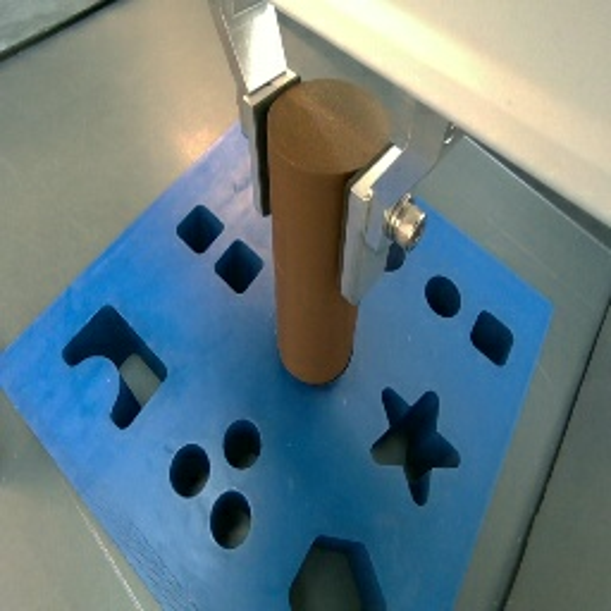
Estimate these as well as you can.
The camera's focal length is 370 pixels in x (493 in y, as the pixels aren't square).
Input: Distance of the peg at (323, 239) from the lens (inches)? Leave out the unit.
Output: 5.0
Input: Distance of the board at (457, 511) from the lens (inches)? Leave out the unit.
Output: 7.1
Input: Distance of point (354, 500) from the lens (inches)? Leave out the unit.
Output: 7.0
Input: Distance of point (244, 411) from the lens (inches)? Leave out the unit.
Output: 7.5
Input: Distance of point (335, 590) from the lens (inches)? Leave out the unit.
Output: 8.1
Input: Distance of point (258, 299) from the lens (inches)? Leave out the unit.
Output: 8.5
